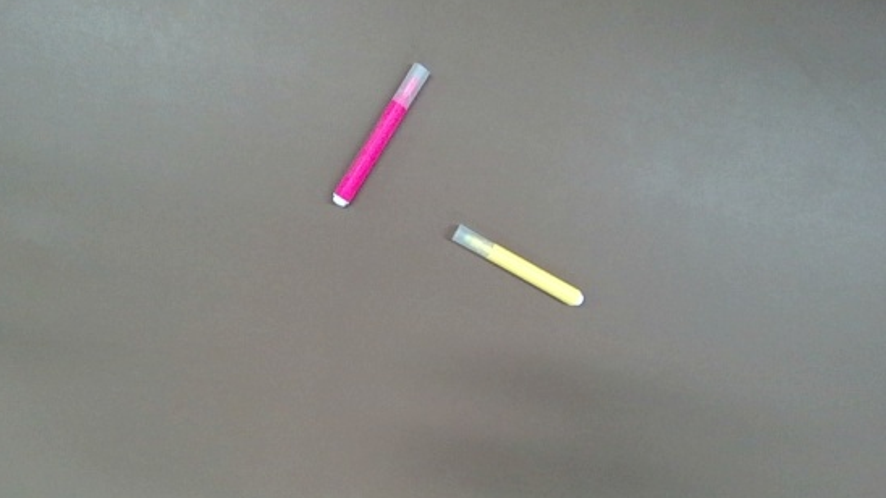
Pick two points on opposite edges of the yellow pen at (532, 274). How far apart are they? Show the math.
Real span ≈ 13.4 cm
Endpoints: (455, 231), (582, 302)
Span in pixels = √((582 - 455)² + (302 - 231)²) = 145 px
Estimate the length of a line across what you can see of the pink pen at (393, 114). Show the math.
Real span ≈ 13.5 cm
Endpoints: (338, 205), (423, 65)
Span in pixels = √((423 - 338)² + (205 - 65)²) = 164 px
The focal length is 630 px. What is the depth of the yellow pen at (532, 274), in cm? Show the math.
Distance from the camera = focal length · real span / span in pixels = 630 · 13.4 / 145 = 58.2 cm
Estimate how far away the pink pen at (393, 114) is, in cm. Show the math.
Distance from the camera = focal length · real span / span in pixels = 630 · 13.5 / 164 = 51.9 cm
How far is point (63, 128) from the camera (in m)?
0.522
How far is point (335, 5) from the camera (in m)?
0.511
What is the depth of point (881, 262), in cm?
58.5
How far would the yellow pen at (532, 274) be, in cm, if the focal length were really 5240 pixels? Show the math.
Distance from the camera = focal length · real span / span in pixels = 5240 · 13.4 / 145 = 484.2 cm
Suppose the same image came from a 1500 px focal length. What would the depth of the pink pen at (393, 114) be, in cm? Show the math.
Distance from the camera = focal length · real span / span in pixels = 1500 · 13.5 / 164 = 123.5 cm
